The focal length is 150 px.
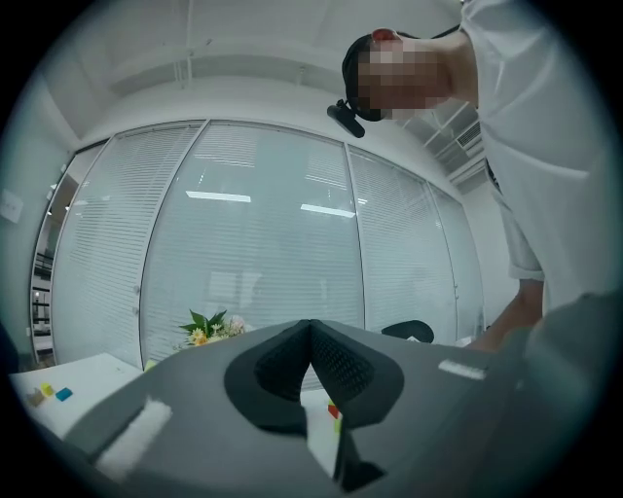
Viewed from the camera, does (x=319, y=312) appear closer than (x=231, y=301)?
No

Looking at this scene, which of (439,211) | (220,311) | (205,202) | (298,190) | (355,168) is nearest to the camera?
(220,311)

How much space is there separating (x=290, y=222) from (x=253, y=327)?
52.0 centimetres

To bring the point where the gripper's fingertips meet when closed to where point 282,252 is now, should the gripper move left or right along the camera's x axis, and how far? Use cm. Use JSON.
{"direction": "left", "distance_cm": 14.5}

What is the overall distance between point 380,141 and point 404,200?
2.479ft

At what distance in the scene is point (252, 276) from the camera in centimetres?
61.0

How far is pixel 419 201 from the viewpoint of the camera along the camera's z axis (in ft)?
3.784

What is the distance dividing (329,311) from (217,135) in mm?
1284

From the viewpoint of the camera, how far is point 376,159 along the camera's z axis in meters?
1.127

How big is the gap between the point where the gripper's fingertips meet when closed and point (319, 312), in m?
0.596

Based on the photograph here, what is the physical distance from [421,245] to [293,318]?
1.073m

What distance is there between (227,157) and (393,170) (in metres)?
1.342

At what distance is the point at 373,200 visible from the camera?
0.945m

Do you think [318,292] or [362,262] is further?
[362,262]

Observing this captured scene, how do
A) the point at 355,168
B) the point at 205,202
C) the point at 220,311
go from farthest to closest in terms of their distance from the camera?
the point at 355,168 → the point at 205,202 → the point at 220,311

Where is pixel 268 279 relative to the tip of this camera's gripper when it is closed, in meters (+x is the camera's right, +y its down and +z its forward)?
(-0.202, 0.085, 0.517)

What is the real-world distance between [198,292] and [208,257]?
159mm

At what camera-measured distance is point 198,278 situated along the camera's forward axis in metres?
0.533

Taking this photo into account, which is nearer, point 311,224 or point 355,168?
point 311,224

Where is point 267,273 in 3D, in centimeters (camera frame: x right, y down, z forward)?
(-19.9, 11.3, 63.2)

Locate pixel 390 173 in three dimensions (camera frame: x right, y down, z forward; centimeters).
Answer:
(69.6, -66.4, 112.3)

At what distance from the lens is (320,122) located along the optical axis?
105.5cm

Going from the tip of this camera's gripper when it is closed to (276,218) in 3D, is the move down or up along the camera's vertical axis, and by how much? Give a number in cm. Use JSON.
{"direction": "up", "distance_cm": 20.5}

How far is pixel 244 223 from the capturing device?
65.8 cm

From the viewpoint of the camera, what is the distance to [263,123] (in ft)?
2.791

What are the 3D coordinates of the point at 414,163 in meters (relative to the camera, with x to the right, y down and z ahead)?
(1.197, -0.996, 1.375)

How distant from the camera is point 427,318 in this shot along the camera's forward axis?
32.79 inches
